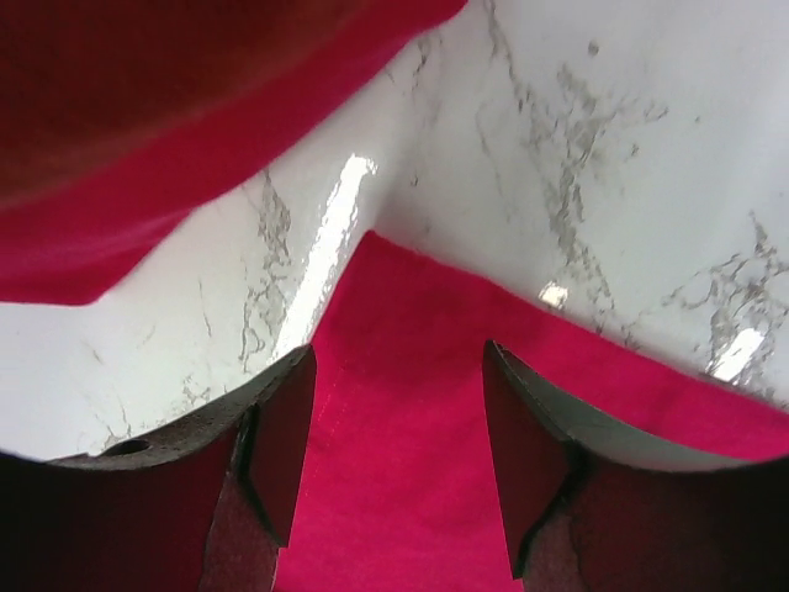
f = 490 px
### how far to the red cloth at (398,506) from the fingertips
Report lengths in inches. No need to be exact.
3 in

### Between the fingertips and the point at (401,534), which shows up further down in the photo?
the point at (401,534)

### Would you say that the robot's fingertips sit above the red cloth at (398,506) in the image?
yes

